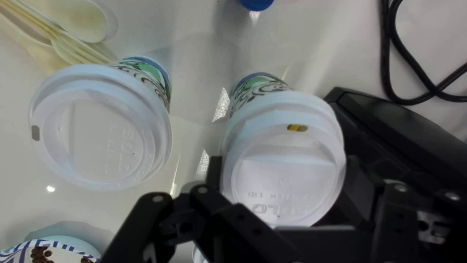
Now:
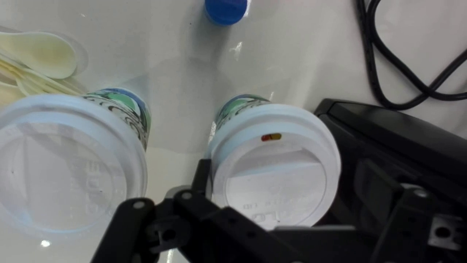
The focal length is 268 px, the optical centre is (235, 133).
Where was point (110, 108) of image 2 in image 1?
[142, 80]
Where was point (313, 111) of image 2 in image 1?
[323, 98]
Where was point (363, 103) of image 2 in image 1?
[371, 95]
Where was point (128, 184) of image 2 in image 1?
[157, 149]
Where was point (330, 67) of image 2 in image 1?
[345, 57]
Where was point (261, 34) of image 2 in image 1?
[284, 19]
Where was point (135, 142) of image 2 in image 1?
[164, 114]
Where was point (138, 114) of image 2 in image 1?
[163, 85]
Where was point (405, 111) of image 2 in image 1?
[409, 107]
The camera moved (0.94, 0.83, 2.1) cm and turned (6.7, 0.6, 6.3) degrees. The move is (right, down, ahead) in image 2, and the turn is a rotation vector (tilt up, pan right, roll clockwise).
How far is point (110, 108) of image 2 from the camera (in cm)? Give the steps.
In image 1: (142, 80)
Lens distortion: small
Without the rotation = (142, 80) rotated by (-6.7, -0.6, -6.3) degrees = (137, 122)
Disparity in x = 137 - 110 = 27 px
Pixels from centre = 137 - 235 = -98 px
Depth = (focal length · move right - pixels from centre · move ahead) / disparity = (268 · 0.94 - (-98) · 2.1) / 27 = (251.92 - (-205.8)) / 27 = 457.72 / 27 = 17.0 cm
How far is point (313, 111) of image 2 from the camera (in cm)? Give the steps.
In image 1: (323, 98)
Lens distortion: small
Without the rotation = (323, 98) rotated by (-6.7, -0.6, -6.3) degrees = (316, 120)
Disparity in y = 120 - 111 = 9 px, too small to triangulate
Depth ≈ 28.6 cm
